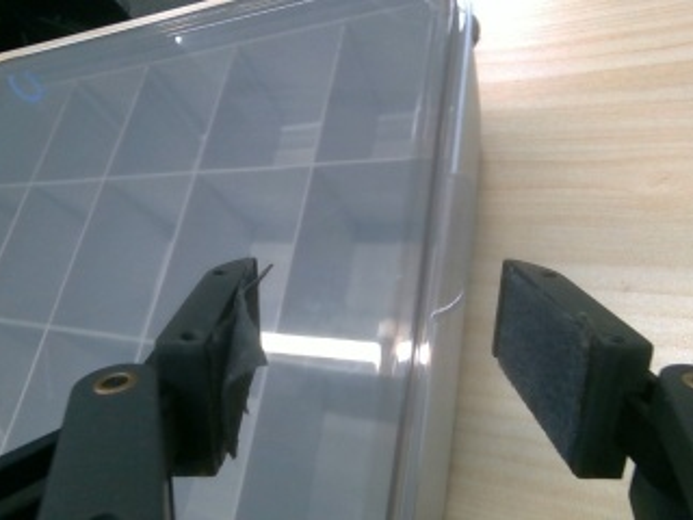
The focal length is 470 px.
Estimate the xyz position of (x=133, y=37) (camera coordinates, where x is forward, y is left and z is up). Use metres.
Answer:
(0.258, 0.119, 0.124)

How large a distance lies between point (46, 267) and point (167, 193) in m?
0.079

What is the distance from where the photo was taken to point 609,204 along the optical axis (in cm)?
18.9

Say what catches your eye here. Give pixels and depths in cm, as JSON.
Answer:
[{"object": "light wooden table", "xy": [657, 163], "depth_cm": 18.7}]

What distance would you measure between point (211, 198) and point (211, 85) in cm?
6.4

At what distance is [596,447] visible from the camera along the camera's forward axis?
7.7 centimetres

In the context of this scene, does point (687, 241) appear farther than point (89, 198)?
No

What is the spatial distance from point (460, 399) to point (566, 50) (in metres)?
0.165

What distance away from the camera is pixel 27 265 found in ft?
0.804

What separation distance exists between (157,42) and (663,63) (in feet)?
0.806

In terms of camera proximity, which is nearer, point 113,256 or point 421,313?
point 421,313

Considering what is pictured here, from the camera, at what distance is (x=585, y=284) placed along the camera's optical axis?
18.2 centimetres

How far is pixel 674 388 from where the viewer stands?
0.068m

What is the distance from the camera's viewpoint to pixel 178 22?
0.247 m

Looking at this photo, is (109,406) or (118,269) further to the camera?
(118,269)

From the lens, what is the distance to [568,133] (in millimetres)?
205

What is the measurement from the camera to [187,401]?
73mm

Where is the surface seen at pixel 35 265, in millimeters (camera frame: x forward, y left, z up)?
(243, 164, -3)
